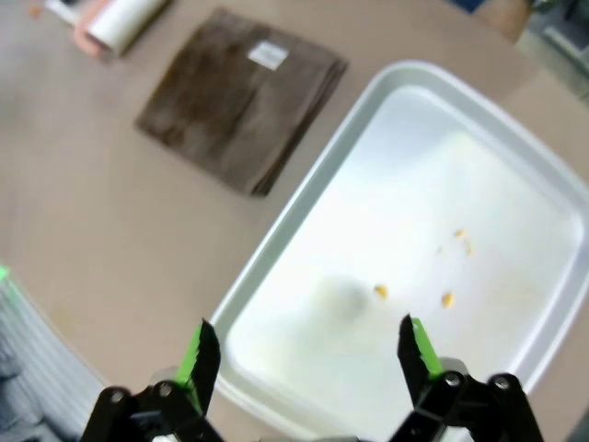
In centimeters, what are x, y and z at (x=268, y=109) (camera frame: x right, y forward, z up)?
(-2.5, 29.9, 11.0)

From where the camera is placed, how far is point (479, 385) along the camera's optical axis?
0.09 meters

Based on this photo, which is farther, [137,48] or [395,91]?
[137,48]

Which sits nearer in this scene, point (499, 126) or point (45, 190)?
point (499, 126)

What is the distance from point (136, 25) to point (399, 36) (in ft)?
0.98

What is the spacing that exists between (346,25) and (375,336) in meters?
0.31

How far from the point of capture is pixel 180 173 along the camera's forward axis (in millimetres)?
315

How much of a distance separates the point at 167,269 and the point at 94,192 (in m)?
0.13

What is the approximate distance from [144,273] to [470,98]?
1.183 ft

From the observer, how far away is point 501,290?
0.28 m

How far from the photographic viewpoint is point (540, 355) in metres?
0.25

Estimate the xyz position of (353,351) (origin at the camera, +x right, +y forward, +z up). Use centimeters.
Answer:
(5.3, 28.6, -11.2)

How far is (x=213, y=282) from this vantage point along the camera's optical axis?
306 mm

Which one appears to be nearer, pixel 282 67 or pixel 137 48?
pixel 282 67

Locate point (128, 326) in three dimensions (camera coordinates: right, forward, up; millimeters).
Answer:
(-175, 313, -104)

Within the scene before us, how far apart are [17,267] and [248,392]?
0.34 meters

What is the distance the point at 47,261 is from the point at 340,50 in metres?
0.41

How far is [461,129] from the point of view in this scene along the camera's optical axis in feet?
0.95

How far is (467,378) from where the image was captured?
8.8 cm

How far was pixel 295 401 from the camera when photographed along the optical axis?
0.938 feet

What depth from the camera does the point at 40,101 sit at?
1.130 feet
